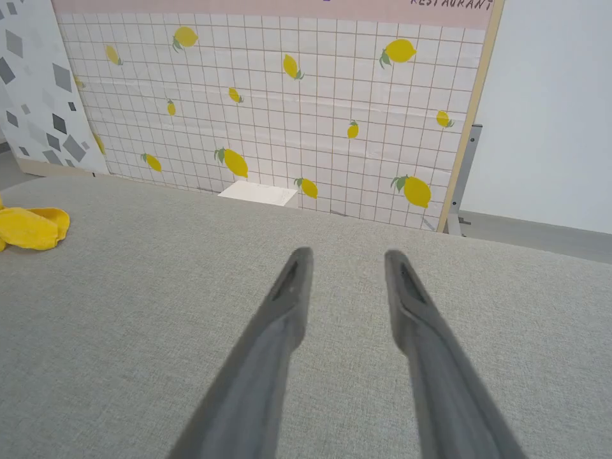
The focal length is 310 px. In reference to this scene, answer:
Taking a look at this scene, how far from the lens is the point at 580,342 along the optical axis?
0.26 meters

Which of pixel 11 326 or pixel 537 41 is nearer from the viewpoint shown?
pixel 11 326

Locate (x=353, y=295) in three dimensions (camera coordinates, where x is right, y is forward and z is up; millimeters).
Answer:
(47, 305, -65)

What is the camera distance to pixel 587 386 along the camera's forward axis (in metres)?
0.22

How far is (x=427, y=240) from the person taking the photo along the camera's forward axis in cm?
39.3

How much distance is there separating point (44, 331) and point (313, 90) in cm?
75.2

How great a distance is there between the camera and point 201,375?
241 mm

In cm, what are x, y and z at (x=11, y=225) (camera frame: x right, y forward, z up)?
(-33.0, 37.1, 0.5)

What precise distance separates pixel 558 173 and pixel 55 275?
1159mm

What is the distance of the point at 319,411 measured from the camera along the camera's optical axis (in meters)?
0.21

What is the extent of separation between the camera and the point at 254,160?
3.298 feet

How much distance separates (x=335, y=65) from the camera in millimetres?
777

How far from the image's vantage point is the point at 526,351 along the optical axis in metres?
0.25

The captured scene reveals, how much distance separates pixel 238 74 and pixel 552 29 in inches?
32.42

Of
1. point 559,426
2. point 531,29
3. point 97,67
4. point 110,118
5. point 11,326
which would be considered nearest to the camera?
point 559,426

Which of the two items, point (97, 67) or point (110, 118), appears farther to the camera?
point (110, 118)

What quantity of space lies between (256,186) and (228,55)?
0.38 metres

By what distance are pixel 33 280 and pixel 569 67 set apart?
1.14 m

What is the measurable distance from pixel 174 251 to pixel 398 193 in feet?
2.21

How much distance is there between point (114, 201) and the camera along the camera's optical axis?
483 millimetres

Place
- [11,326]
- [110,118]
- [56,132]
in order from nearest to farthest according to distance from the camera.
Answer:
[11,326] → [110,118] → [56,132]

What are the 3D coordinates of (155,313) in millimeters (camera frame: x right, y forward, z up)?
(-134, 292, -76)
